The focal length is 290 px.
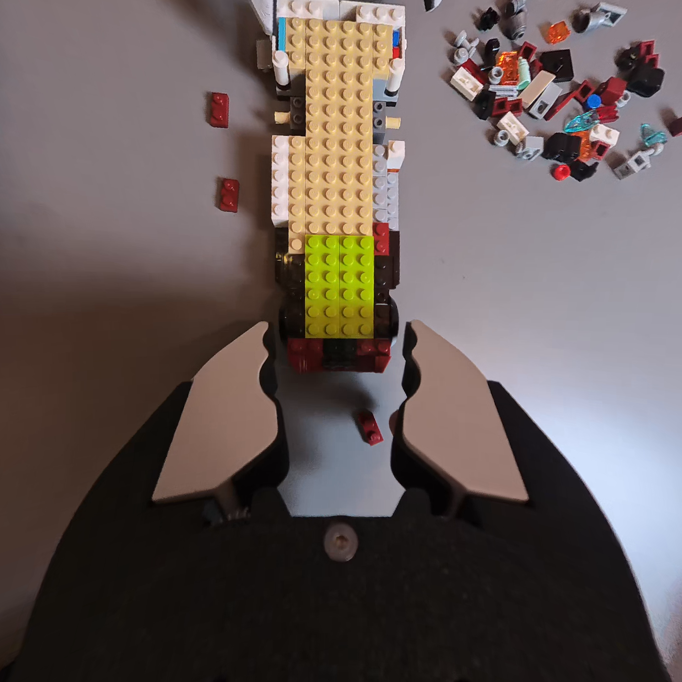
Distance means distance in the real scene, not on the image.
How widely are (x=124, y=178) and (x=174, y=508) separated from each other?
17.0cm

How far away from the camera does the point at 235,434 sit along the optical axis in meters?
0.073

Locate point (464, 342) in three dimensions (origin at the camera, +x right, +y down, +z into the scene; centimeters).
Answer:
(6.9, 0.1, 16.1)

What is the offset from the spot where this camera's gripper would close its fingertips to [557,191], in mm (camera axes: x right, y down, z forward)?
(124, -78, 20)

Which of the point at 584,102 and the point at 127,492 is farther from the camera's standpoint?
the point at 584,102

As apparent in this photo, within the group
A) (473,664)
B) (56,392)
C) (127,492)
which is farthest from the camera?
(56,392)

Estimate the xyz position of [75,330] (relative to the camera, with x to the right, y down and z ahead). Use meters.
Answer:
(-0.137, -0.005, 0.148)

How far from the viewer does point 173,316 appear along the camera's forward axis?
0.151 meters

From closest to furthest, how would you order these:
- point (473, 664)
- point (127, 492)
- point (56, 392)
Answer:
point (473, 664) → point (127, 492) → point (56, 392)

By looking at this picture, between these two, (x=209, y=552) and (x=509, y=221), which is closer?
(x=209, y=552)

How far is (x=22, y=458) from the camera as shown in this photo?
0.477 ft

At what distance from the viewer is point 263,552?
1.89 inches

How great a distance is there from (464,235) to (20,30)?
0.255 metres

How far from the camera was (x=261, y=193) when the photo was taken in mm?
154

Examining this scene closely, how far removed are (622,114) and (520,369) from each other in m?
0.160

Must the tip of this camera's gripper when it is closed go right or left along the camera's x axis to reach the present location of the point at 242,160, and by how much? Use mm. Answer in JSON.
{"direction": "left", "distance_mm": 53}

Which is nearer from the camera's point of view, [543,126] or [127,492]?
[127,492]

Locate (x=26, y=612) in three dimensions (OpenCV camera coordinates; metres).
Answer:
(-0.159, 0.138, 0.145)

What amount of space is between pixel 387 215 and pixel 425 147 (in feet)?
0.165

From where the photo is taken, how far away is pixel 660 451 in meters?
0.167

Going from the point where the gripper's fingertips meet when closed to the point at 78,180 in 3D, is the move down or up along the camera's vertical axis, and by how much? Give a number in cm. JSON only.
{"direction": "up", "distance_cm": 7.5}

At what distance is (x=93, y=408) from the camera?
14.8 cm

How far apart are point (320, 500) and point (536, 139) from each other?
228 millimetres

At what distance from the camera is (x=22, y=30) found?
147 millimetres

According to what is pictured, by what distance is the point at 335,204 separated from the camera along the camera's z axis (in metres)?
0.137

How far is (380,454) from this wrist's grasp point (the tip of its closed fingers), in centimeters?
7.5

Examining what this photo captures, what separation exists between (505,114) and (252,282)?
169mm
